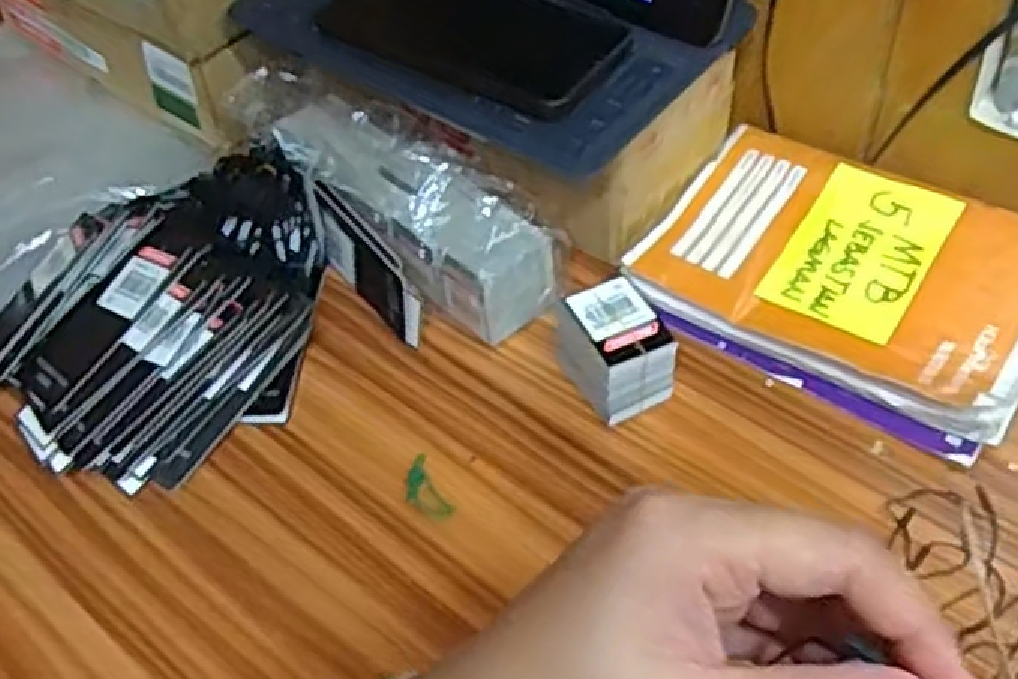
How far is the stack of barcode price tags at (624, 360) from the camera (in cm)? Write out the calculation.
Endpoints: (584, 288), (646, 411)
Actual span ~ 7.0 cm
Span in pixels = sqrt((646 - 584)**2 + (411 - 288)**2) = 138 px
Focal length ~ 1030 px
Depth = focal length * actual span / span in pixels = 1030 * 7.0 / 138 = 52.2 cm
